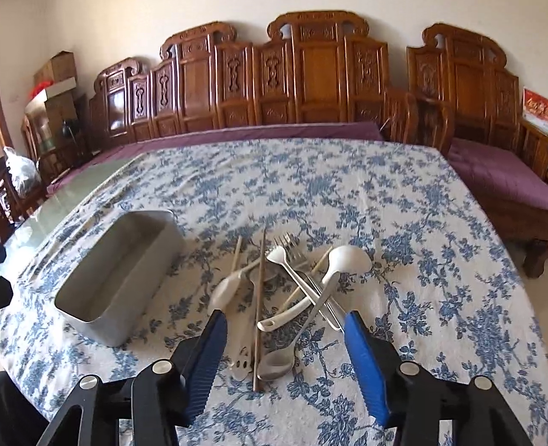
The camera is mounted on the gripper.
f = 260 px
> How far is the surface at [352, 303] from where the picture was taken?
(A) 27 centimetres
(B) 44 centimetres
A
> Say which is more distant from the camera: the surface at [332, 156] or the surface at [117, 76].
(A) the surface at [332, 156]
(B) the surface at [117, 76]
B
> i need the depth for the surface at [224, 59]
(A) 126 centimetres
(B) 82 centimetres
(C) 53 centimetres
A
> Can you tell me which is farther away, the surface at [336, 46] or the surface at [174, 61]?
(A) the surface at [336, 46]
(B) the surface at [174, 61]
B
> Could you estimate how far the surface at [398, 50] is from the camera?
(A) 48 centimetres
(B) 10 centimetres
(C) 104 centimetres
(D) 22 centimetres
C
